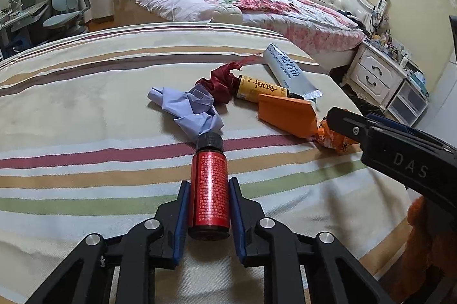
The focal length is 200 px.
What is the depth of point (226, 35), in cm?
32.0
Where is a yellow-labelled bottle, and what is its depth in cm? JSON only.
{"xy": [259, 87], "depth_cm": 17.9}
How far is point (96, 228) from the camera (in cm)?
9.8
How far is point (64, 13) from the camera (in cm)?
137.9
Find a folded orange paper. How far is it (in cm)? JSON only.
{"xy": [289, 114], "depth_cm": 16.4}
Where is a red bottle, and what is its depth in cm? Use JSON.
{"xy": [210, 192], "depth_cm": 10.3}
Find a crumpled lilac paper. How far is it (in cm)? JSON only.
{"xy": [189, 109], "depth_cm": 15.3}
